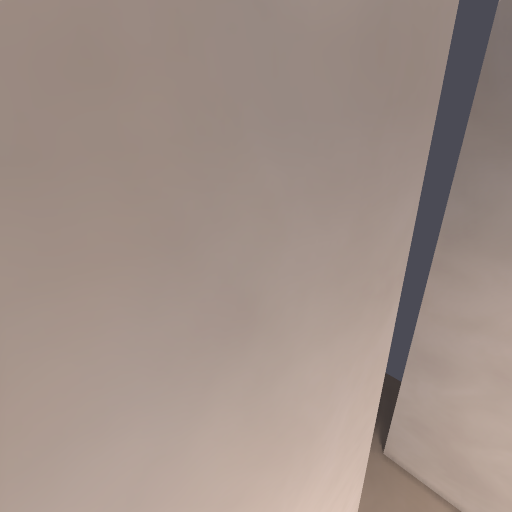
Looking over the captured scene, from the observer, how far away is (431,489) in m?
1.904

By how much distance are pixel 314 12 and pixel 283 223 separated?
104mm

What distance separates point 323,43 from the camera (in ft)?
0.525

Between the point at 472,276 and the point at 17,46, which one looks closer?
the point at 17,46

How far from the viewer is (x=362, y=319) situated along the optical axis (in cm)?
36.1

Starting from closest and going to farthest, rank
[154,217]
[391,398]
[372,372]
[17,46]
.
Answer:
[17,46] < [154,217] < [372,372] < [391,398]

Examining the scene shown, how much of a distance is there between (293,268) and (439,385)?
1.603m

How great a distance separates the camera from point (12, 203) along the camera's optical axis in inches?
3.50

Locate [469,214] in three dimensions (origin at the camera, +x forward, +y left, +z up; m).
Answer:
(1.005, -0.688, 0.134)

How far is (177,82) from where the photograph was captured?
112mm

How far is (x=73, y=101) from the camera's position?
91 mm

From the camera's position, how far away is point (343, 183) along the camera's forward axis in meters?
0.223

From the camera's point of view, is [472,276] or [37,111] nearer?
[37,111]

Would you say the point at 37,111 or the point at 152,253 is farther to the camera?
the point at 152,253

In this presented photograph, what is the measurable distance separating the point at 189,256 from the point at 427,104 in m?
0.276

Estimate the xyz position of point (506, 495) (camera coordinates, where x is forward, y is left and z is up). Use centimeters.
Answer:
(149.5, -120.1, -114.8)

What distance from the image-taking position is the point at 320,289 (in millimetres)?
254

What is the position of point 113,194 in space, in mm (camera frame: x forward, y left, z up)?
(109, 50, 21)

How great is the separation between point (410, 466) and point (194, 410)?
7.742ft

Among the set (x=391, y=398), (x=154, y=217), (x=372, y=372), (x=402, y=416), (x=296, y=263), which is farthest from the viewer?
(x=391, y=398)

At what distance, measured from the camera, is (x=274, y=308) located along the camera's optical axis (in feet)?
0.694

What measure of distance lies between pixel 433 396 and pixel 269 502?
1.505m

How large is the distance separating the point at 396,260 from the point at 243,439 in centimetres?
26.6
